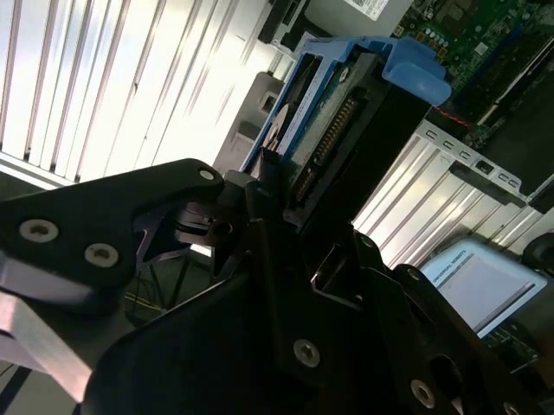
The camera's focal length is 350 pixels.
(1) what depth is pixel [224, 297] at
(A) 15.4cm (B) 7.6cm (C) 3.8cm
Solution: B
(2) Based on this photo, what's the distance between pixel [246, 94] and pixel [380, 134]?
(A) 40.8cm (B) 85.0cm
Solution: A
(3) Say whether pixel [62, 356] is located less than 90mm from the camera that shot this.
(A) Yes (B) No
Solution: A
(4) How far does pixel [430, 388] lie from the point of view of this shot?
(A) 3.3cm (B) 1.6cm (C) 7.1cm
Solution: C
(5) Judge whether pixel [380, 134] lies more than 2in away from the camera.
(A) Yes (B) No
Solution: A
